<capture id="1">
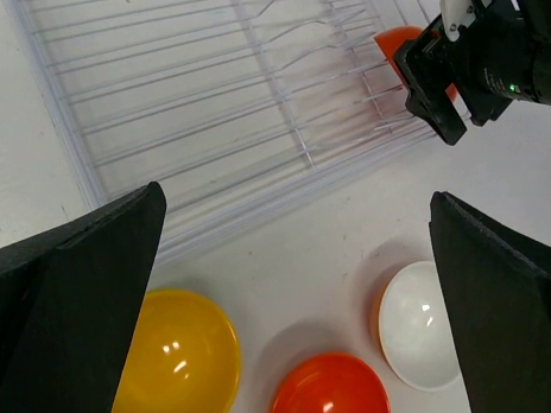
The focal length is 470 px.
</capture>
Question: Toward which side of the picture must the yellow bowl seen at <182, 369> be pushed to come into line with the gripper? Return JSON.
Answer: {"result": "right"}

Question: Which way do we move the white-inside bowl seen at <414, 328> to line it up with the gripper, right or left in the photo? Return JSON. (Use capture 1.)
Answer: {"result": "left"}

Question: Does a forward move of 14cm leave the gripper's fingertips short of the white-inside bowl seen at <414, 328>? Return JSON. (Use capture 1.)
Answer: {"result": false}

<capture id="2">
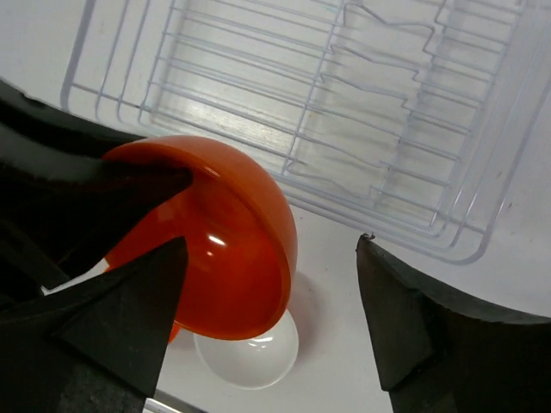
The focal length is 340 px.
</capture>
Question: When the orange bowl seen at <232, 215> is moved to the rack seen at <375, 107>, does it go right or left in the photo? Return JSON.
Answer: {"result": "right"}

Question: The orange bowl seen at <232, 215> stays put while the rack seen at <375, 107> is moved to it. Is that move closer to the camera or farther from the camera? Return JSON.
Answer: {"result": "closer"}

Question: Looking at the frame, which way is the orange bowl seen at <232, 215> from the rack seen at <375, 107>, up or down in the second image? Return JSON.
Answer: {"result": "down"}

